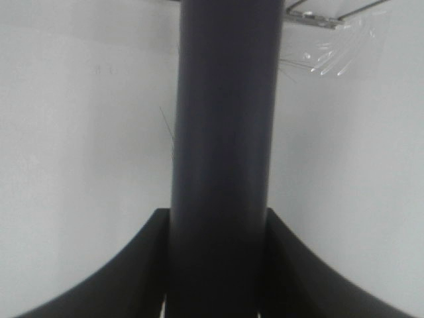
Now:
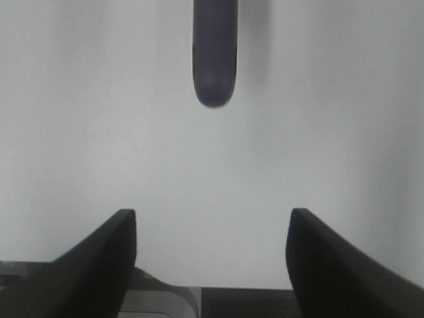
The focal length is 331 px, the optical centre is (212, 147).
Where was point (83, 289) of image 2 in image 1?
on the gripper
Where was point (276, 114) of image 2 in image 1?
out of view
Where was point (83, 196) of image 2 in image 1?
out of view
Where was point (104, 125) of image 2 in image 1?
out of view
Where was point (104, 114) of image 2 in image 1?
out of view
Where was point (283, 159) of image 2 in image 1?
out of view
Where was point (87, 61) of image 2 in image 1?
out of view
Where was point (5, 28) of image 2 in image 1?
out of view
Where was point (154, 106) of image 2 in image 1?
out of view
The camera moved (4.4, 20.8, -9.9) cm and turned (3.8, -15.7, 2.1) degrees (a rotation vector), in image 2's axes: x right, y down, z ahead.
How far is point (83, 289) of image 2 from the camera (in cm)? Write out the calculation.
Same point in image 1: it moves with the camera, so can't triangulate
Depth by eye ≈ 7.3 cm
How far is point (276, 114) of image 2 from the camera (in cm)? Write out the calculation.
Same point in image 1: out of view, so can't triangulate
Depth by eye ≈ 32.8 cm
